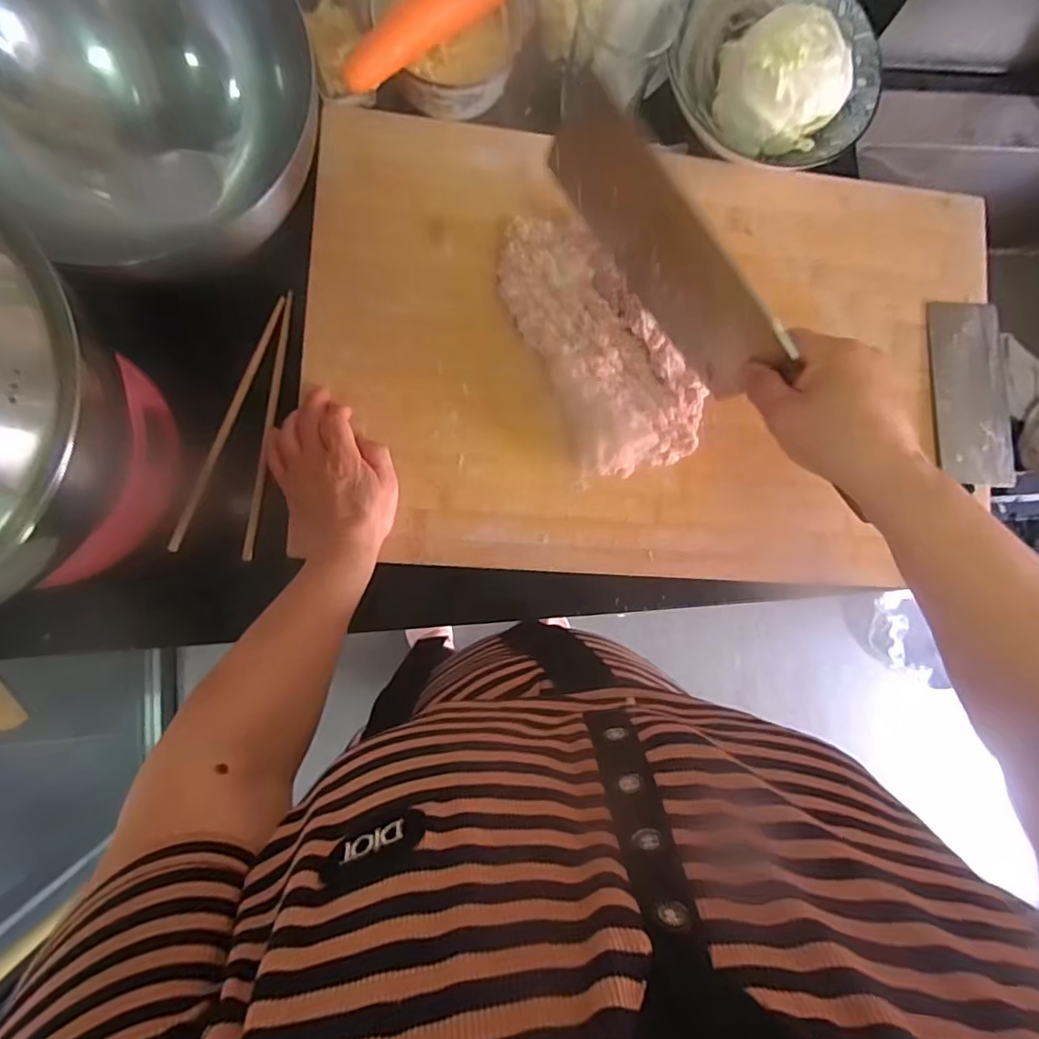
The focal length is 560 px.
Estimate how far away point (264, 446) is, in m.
0.475
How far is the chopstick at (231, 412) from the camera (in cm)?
47.6
